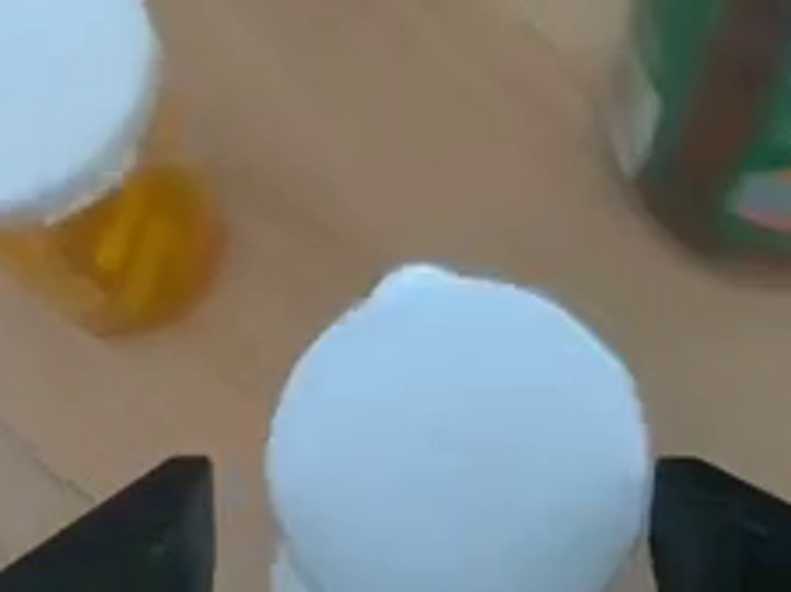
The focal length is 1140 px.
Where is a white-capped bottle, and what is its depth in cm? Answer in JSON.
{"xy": [460, 439], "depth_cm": 11.7}
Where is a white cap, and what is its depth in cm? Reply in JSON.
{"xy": [1, 64], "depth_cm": 16.1}
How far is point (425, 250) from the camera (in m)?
0.215
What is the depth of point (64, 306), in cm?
20.5
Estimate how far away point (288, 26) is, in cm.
23.5
